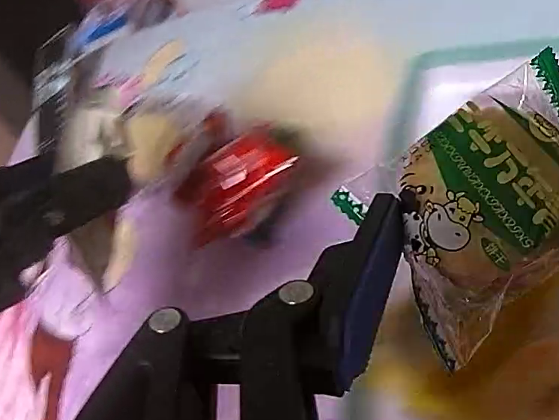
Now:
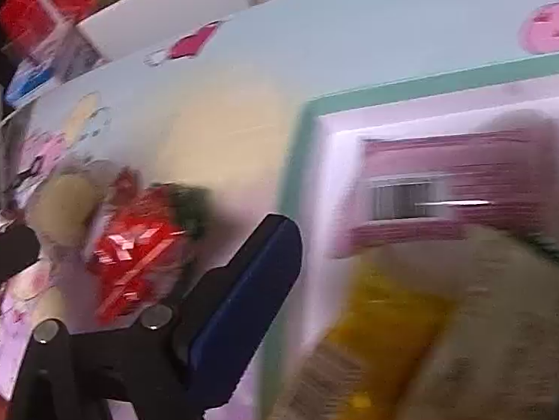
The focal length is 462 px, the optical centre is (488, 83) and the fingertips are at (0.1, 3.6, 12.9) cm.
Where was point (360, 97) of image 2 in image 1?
[466, 54]
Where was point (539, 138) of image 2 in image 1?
out of view
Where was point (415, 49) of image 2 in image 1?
[513, 18]
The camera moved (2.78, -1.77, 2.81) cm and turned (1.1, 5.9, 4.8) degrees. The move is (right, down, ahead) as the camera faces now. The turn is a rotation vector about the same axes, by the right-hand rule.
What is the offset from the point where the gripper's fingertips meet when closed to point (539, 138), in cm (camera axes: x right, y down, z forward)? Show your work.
Same point in image 1: out of view, so can't triangulate
Estimated depth ≈ 20.4 cm
Right of the camera = (x - centre x) × depth / focal length = (539 - 488) × 20.4 / 462 = 2.3 cm
Down from the camera = (y - centre y) × depth / focal length = (138 - 83) × 20.4 / 462 = 2.4 cm
From the fingertips = (right, down, depth) - fingertips = (2.3, 2.4, 20.4) - (0.1, 3.6, 12.9) = (2.2, -1.2, 7.5) cm
If I closed now, would that point be between the fingertips? no
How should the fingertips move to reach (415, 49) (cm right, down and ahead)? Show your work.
Same point in image 1: (513, 18)
Lens distortion: small
Without the rotation = (513, 18) rotated by (-1.1, -5.9, -4.8) degrees = (460, 27)
Parallax in x = 460 - 415 = 45 px
Pixels from centre = 460 - 488 = -28 px
Depth = (focal length × move right - pixels from centre × move ahead) / parallax = (462 × 2.78 - (-28) × 2.81) / 45 = (1284.36 - (-78.68)) / 45 = 1363.04 / 45 = 30.3 cm
Right of the camera = (x - centre x) × depth / focal length = (415 - 488) × 30.3 / 462 = -4.8 cm
Down from the camera = (y - centre y) × depth / focal length = (49 - 83) × 30.3 / 462 = -2.2 cm
From the fingertips = (right, down, depth) - fingertips = (-4.8, -2.2, 30.3) - (0.1, 3.6, 12.9) = (-4.9, -5.8, 17.4) cm
If I closed now, would that point be between the fingertips? no
